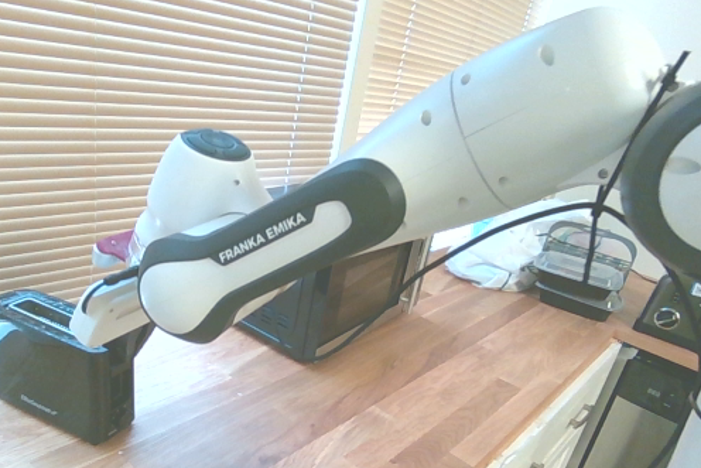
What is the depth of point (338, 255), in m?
0.408
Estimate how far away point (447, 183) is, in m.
0.384
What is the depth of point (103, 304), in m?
0.584
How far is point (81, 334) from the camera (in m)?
0.608
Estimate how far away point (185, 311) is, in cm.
46.9
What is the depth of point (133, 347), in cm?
72.4
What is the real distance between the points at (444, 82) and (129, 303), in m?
0.391
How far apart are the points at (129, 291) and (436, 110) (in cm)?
37.2
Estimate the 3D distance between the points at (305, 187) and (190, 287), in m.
0.130
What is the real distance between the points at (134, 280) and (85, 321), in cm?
6.7
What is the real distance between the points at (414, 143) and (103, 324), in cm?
38.3
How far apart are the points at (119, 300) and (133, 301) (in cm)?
2.5
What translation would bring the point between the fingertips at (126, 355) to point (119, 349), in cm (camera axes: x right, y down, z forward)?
-0.6, -0.8, -1.2
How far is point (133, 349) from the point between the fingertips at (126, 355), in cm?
3.1
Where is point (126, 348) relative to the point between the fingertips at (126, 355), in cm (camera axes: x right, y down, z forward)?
0.9, -1.2, -2.9
